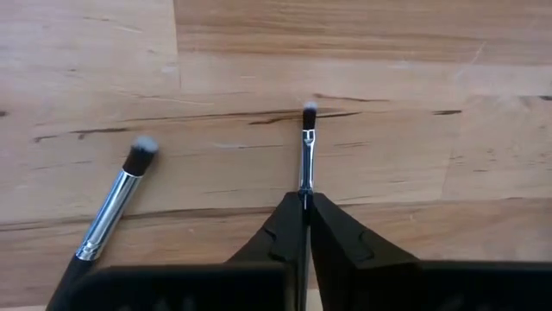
[request] From the camera's view, the space between the fatter silver brush seen at (116, 200) and the thin silver-handled brush seen at (306, 149) lies on which side of the thin silver-handled brush seen at (306, 149), right or left?
a. left
b. right
[reply] a
[request] If you cut the photo vertically between the thin silver-handled brush seen at (306, 149) and the fatter silver brush seen at (116, 200), would the fatter silver brush seen at (116, 200) be on the right-hand piece?
a. yes
b. no
[reply] b
